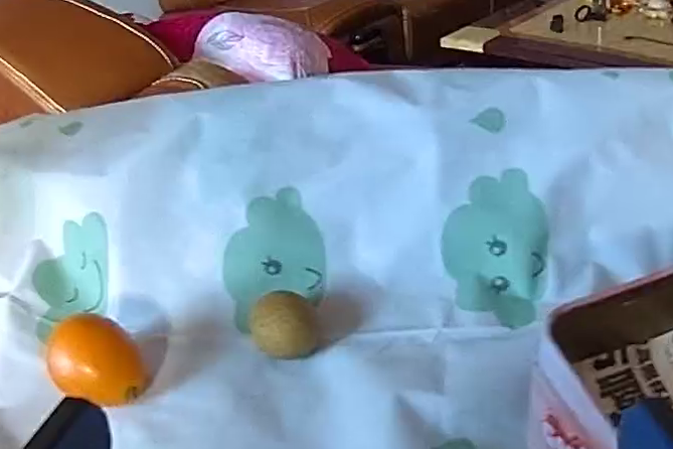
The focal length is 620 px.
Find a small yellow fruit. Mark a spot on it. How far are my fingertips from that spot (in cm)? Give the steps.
Where the fingertips would meet: at (359, 388), depth ≈ 13.1 cm
Small yellow fruit: at (281, 318), depth ≈ 22.1 cm
Forward = object depth - fingertip depth = 22.1 - 13.1 = 9.0 cm
Right of the fingertips ≈ -2.9 cm
Down from the fingertips ≈ -0.2 cm
Straight-line distance = sqrt(forward^2 + right^2 + down^2) = sqrt(9.0^2 + (-2.9)^2 + (-0.2)^2) = 9.5 cm
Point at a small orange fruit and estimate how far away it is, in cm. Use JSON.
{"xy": [91, 358], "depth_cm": 20.5}
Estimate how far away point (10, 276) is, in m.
0.267
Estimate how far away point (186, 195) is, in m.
0.265
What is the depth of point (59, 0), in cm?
108.9
